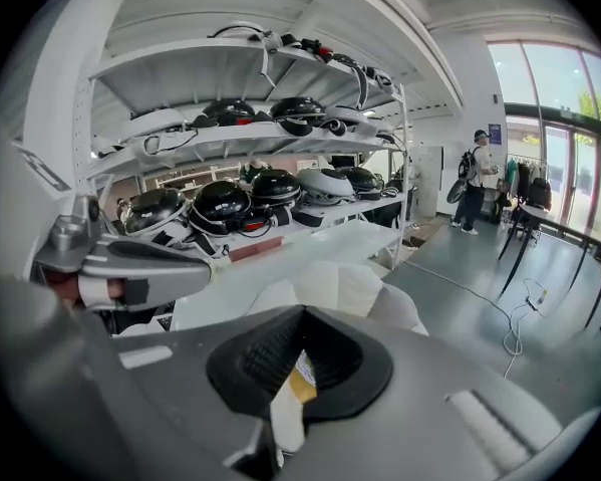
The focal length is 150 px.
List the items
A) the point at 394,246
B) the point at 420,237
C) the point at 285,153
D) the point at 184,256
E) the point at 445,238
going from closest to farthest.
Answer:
the point at 184,256, the point at 285,153, the point at 394,246, the point at 445,238, the point at 420,237

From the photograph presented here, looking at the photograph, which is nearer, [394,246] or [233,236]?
[233,236]

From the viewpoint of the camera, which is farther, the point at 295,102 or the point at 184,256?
the point at 295,102

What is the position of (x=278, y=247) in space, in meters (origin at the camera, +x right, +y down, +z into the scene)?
(-0.202, 0.065, 1.376)

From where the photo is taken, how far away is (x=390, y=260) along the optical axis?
4.939ft

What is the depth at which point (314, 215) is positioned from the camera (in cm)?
65.9

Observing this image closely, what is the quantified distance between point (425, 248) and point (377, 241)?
1009 mm

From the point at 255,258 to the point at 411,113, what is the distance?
15.929ft

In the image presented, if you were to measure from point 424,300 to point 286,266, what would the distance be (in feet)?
3.701

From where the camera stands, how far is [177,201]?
0.559 meters

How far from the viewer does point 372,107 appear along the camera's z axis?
1032 millimetres

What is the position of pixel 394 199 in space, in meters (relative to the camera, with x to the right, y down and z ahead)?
(0.738, -0.319, 1.035)

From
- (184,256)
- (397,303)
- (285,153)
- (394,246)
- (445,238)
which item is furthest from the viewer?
(445,238)

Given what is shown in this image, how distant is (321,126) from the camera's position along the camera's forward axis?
60.0 centimetres

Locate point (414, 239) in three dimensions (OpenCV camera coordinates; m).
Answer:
(1.840, 0.000, 2.072)

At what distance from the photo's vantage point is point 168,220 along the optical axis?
490 millimetres

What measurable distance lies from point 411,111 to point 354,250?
436.0cm

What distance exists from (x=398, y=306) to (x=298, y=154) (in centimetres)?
127.0

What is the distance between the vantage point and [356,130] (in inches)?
26.75

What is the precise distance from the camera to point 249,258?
125.3 cm

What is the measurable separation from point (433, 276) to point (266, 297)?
151.6 centimetres

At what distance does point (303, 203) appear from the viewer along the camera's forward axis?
0.966 metres

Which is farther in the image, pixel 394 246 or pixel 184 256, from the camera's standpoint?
pixel 394 246
